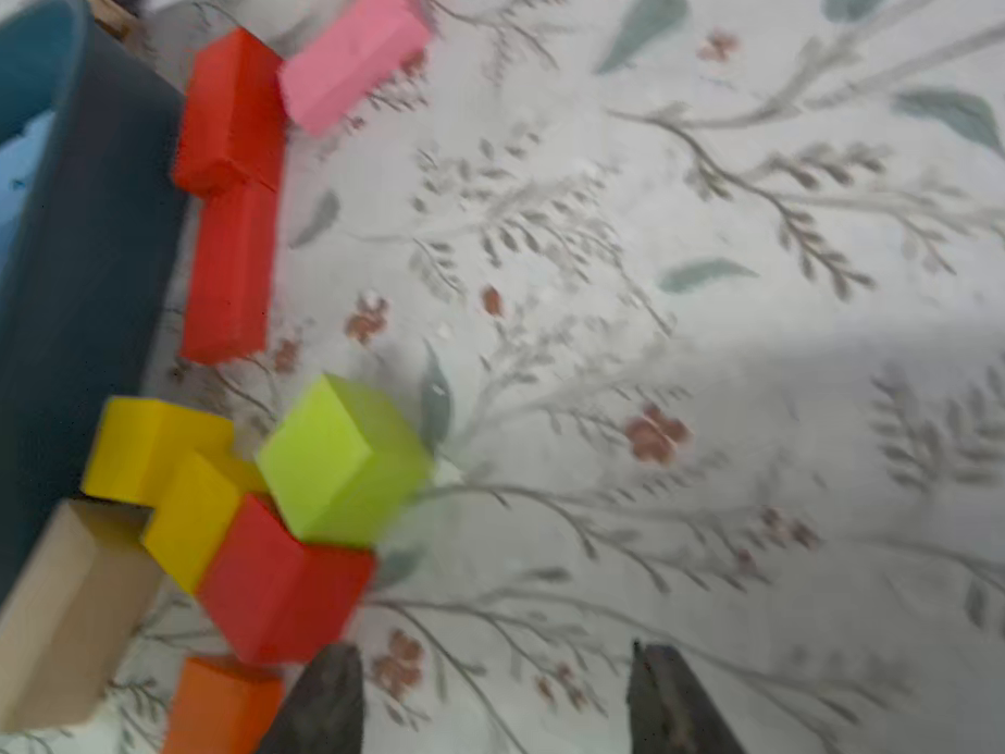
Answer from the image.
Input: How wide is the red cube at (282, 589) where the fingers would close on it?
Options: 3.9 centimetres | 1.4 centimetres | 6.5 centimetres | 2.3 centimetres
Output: 3.9 centimetres
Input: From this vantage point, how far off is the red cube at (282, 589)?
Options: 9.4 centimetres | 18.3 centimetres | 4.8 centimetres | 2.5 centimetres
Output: 18.3 centimetres
